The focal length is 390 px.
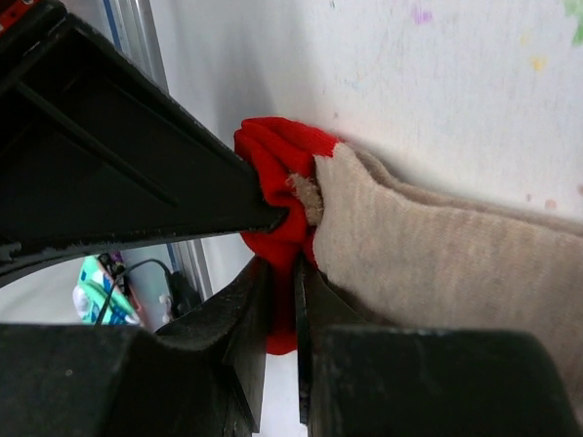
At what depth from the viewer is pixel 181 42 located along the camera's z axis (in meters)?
0.191

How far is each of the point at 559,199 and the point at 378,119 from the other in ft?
0.151

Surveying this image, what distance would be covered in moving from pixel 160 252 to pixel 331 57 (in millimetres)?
327

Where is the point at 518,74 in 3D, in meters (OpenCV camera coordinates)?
(0.041, -0.026, 0.068)

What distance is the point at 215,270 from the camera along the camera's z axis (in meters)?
0.266

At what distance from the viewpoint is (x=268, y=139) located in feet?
0.405

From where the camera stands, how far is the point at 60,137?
0.107m

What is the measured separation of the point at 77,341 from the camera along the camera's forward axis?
34 mm

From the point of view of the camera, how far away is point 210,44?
16.6 cm

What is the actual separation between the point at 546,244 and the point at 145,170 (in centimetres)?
10.2

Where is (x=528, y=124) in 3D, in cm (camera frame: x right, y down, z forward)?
(4.4, -1.7, 6.9)

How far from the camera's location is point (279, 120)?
126 millimetres

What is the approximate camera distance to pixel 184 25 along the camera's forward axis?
0.598ft

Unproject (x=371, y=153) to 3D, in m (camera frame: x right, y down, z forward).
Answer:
(0.022, -0.018, 0.105)

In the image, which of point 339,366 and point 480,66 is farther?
point 480,66

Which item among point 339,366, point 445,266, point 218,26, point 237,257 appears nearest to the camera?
point 339,366

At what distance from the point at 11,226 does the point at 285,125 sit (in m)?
0.082

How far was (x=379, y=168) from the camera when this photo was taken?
0.099m

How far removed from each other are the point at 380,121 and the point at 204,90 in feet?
0.375

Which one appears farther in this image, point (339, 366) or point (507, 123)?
point (507, 123)

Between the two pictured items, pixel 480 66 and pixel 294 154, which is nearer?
pixel 480 66

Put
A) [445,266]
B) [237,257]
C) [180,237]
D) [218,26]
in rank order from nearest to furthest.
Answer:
[445,266], [180,237], [218,26], [237,257]

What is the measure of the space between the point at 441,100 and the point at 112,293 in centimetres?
77.0
